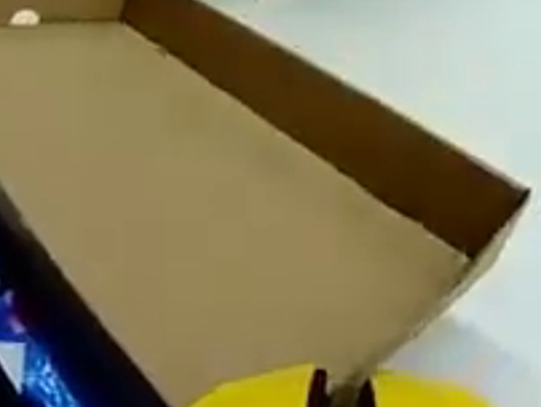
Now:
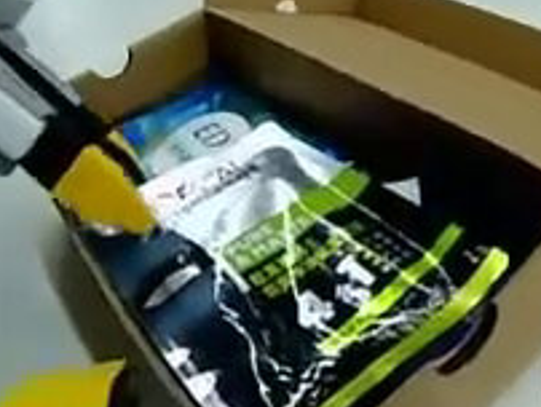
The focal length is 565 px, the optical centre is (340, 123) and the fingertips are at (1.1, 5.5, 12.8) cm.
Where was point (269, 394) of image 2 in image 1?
out of view
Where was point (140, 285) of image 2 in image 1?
out of view
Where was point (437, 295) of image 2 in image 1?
out of view
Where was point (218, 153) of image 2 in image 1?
out of view
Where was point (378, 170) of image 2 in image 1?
[14, 303]
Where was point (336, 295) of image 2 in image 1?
out of view
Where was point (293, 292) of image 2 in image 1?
out of view
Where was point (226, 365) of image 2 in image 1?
out of view
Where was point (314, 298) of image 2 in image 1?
out of view
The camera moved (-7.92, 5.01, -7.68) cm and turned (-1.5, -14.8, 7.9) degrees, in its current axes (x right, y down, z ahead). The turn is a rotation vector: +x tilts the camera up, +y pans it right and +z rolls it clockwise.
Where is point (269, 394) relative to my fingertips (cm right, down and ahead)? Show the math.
Match in image 1: out of view, so can't triangulate
Estimated depth: about 16.9 cm
Right of the camera: about -2.3 cm
Down from the camera: about 8.9 cm
From the fingertips = (right, down, depth) - fingertips = (-2.3, 8.9, 16.9) - (1.1, 5.5, 12.8) = (-3.4, 3.4, 4.1) cm
Between the fingers? no
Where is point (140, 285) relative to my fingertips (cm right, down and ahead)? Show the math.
Match in image 1: out of view, so can't triangulate
Estimated depth: about 21.8 cm
Right of the camera: about -8.3 cm
Down from the camera: about 6.7 cm
From the fingertips = (right, down, depth) - fingertips = (-8.3, 6.7, 21.8) - (1.1, 5.5, 12.8) = (-9.4, 1.2, 9.0) cm
Between the fingers? no
